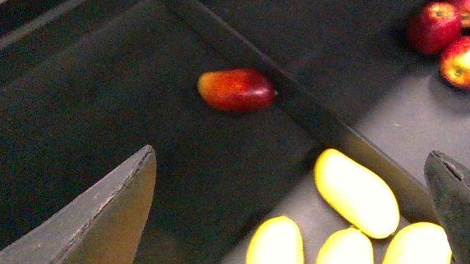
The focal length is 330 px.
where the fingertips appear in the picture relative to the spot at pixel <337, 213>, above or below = above
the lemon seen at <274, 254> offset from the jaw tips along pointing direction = 14 cm
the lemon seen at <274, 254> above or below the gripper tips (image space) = below
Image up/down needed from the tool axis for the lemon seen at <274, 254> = down
